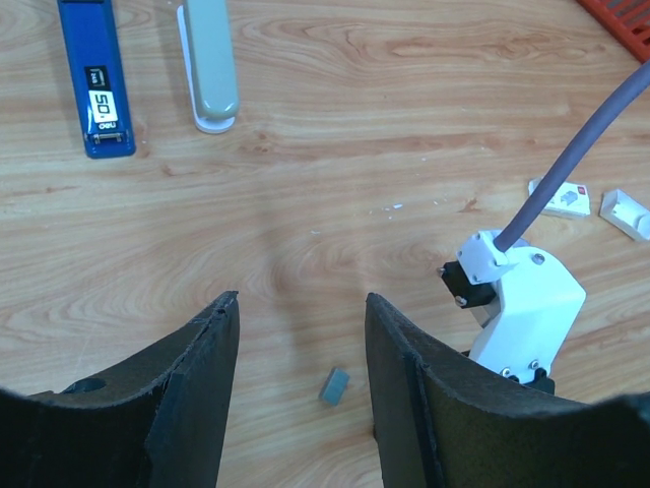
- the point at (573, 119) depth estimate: 18.7 inches
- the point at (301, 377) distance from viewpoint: 12.3 inches
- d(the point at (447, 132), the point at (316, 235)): 6.6 inches
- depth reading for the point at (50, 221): 10.9 inches
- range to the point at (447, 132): 16.1 inches
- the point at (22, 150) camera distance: 11.0 inches
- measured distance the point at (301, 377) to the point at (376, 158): 7.5 inches
